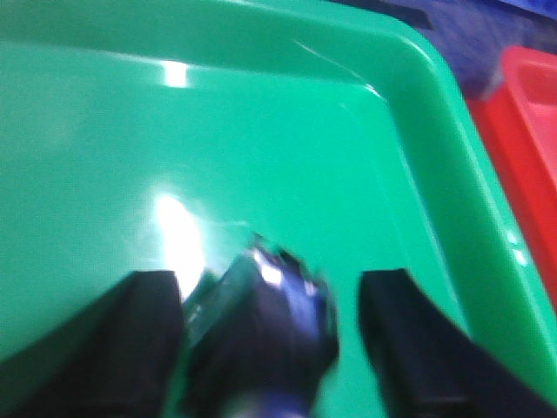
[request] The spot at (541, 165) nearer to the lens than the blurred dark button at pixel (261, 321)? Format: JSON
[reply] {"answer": false}
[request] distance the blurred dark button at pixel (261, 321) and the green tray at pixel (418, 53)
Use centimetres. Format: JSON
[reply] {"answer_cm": 17.1}
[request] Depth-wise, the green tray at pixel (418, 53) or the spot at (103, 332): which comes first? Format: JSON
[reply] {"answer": "spot at (103, 332)"}
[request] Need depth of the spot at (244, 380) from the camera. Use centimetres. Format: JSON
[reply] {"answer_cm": 11.0}
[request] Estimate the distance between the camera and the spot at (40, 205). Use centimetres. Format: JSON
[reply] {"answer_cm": 14.1}
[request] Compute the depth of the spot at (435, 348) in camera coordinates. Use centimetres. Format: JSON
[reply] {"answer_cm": 7.9}
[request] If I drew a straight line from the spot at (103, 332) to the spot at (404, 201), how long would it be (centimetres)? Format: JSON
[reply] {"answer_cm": 17.0}
